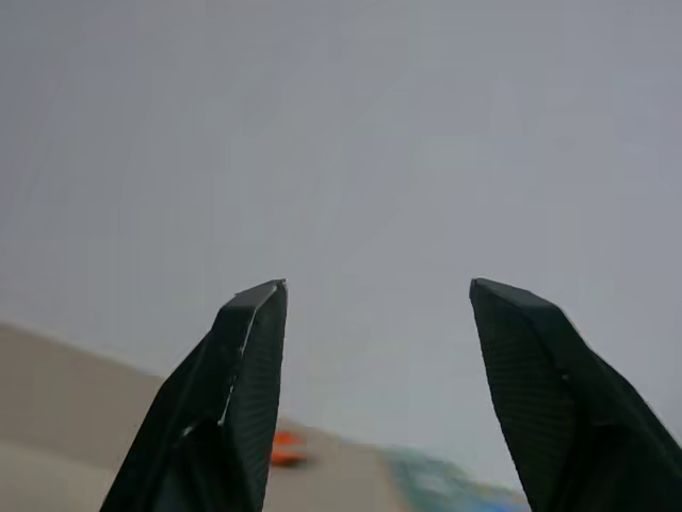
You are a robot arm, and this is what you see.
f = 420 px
Comparing the spot at pixel (259, 496) with the spot at pixel (678, 178), the object at greater depth is the spot at pixel (678, 178).
Measured from the camera, the spot at pixel (577, 489) is 0.063 meters away.
Along the camera's viewing axis, the spot at pixel (152, 425) is 0.061 meters out.
The photo places the spot at pixel (557, 367) at a depth of 0.064 meters.
From the viewpoint of this photo, the spot at pixel (245, 329) is 0.071 meters away.
The range from the camera to the spot at pixel (244, 351) is 0.068 meters.
